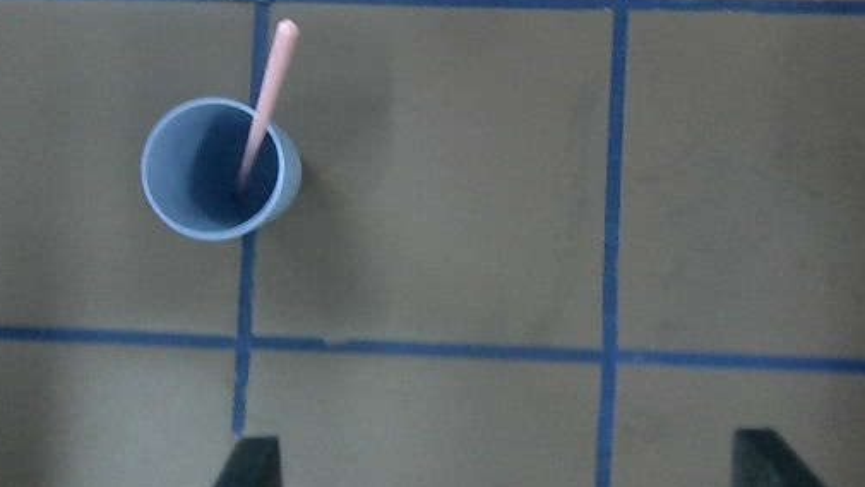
left-right and up-down from the gripper's centerline to the cup @ 194,148 (m; use signs: + is right and up) = [-0.167, 0.039]
the cup @ 194,148 camera depth (m) = 0.488
